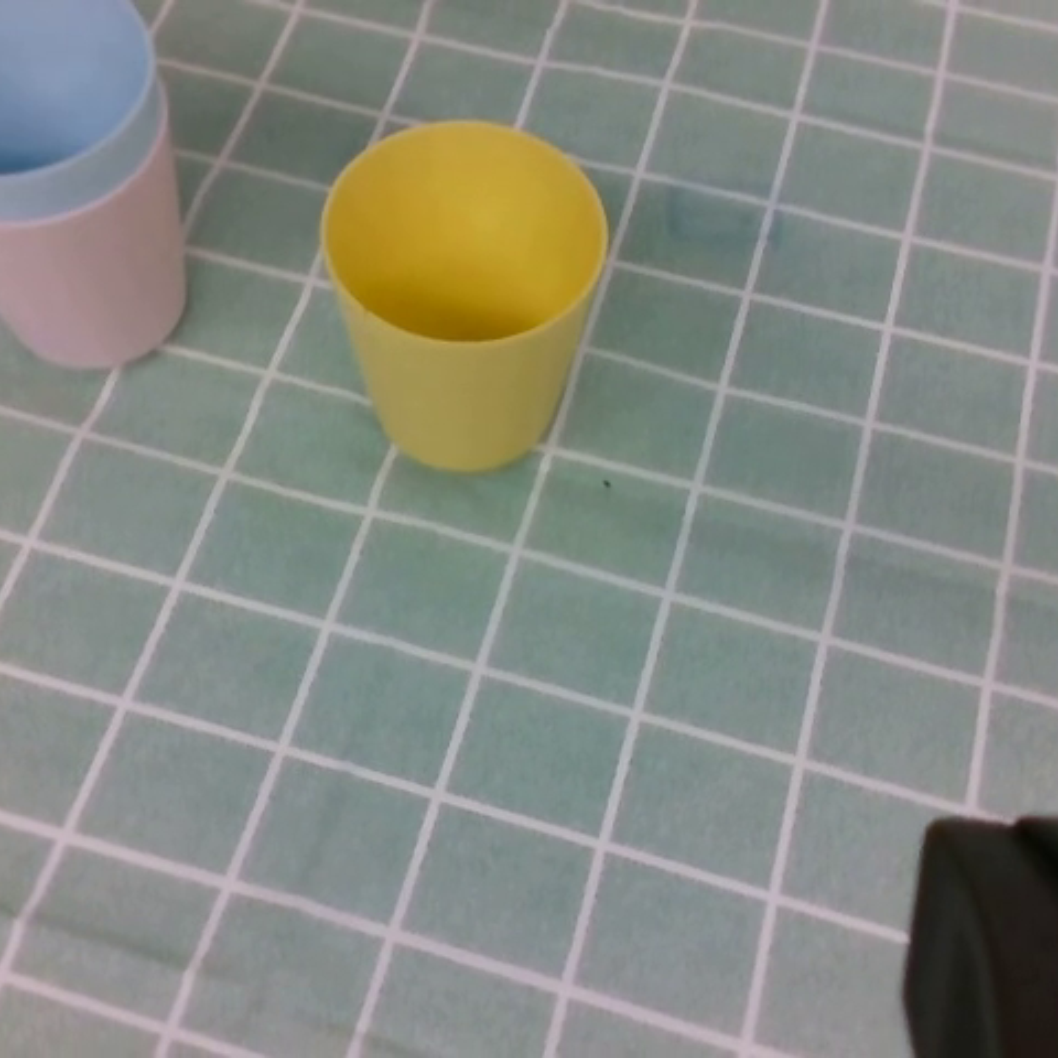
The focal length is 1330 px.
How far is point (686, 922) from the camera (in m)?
0.37
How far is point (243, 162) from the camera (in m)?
0.48
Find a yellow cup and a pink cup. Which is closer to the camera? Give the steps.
Yellow cup: pixel (461, 287), depth ≈ 43.0 cm
Pink cup: pixel (60, 274), depth ≈ 38.9 cm
Depths: 38.9 < 43.0
Answer: pink cup
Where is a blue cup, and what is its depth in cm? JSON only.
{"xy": [7, 102], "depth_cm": 40.2}
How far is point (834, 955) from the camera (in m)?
0.37
